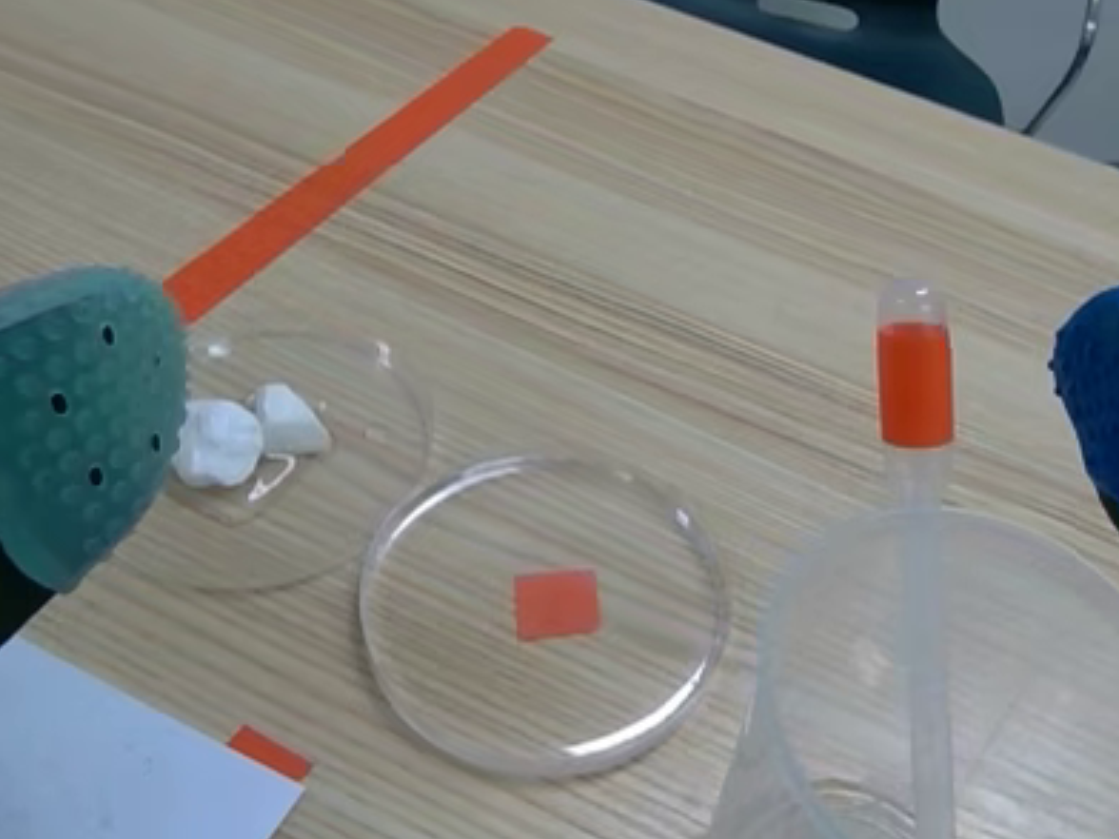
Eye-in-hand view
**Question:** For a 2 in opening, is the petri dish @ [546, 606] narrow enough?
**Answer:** No.

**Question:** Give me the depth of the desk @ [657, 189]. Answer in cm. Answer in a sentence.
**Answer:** The camera sees the desk @ [657, 189] at a depth of 43.1 cm.

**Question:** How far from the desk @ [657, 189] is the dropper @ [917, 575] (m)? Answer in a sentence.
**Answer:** Measured in 3D, the distance from the dropper @ [917, 575] to the desk @ [657, 189] is 0.251 m.

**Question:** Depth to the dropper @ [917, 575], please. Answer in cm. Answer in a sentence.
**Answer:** The dropper @ [917, 575] appears at a camera distance of 20.7 cm.

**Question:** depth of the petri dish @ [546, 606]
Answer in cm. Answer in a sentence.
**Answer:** Measured from the camera, the petri dish @ [546, 606] is 28.5 cm away.

